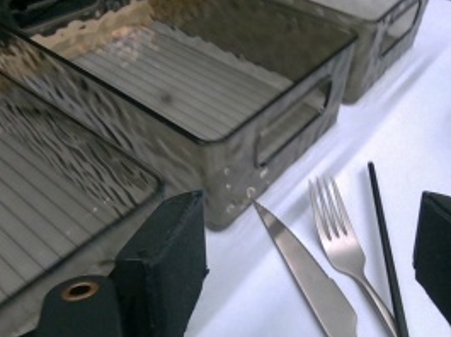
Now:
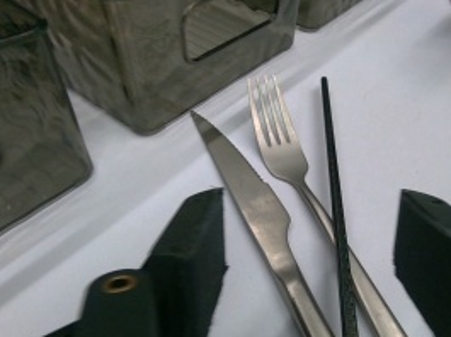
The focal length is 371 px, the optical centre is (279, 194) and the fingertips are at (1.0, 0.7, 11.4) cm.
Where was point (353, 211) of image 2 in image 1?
[409, 304]
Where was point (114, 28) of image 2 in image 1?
[207, 164]
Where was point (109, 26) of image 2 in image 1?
[202, 162]
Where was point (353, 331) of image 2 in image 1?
out of view
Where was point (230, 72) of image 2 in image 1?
[287, 161]
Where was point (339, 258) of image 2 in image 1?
out of view
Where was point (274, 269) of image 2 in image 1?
out of view
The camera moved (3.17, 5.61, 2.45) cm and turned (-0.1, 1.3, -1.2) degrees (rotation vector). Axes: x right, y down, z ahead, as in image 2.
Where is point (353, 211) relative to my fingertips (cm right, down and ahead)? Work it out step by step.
Same point in image 1: (409, 304)
Lens distortion: small
Corrected for the turn = (409, 304) rotated by (0.1, -1.3, 1.2) degrees = (397, 305)
Shift in y = 305 - 211 = 94 px
Pixels from centre = 305 - 194 = 111 px
Depth = (focal length × move down - pixels from centre × move ahead) / shift = (371 × 5.61 - 111 × 2.45) / 94 = (2081.31 - 271.95) / 94 = 1809.36 / 94 = 19.2 cm
Right of the camera = (x - centre x) × depth / focal length = (353 - 279) × 19.2 / 371 = 3.8 cm
Down from the camera = (y - centre y) × depth / focal length = (211 - 194) × 19.2 / 371 = 0.9 cm
From the fingertips = (right, down, depth) - fingertips = (3.8, 0.9, 19.2) - (1.0, 0.7, 11.4) = (2.8, 0.2, 7.8) cm
Would closing now pinch that exact spot? no
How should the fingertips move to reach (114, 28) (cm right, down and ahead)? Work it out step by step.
Same point in image 1: (207, 164)
Lens distortion: small
Corrected for the turn = (207, 164) rotated by (0.1, -1.3, 1.2) degrees = (199, 162)
Shift in y = 162 - 28 = 134 px
Pixels from centre = 162 - 194 = -32 px
Depth = (focal length × move down - pixels from centre × move ahead) / shift = (371 × 5.61 - (-32) × 2.45) / 134 = (2081.31 - (-78.4)) / 134 = 2159.71 / 134 = 16.1 cm
Right of the camera = (x - centre x) × depth / focal length = (114 - 279) × 16.1 / 371 = -7.2 cm
Down from the camera = (y - centre y) × depth / focal length = (28 - 194) × 16.1 / 371 = -7.2 cm
From the fingertips = (right, down, depth) - fingertips = (-7.2, -7.2, 16.1) - (1.0, 0.7, 11.4) = (-8.2, -7.9, 4.7) cm
Would closing now pinch that exact spot? no
